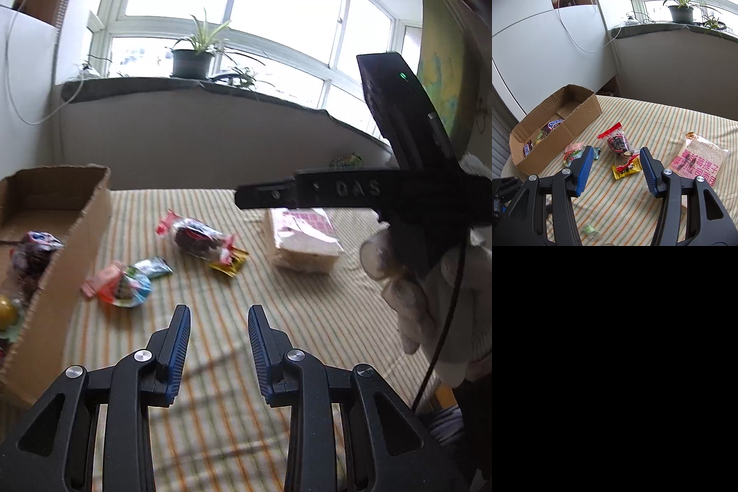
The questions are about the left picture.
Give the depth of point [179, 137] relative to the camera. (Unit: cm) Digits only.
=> 61.3
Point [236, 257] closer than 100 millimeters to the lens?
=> no
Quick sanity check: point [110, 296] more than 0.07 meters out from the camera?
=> yes
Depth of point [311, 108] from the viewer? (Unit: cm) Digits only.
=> 69.6
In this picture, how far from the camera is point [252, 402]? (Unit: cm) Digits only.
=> 12.4
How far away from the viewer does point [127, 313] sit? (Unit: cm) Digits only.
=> 15.1
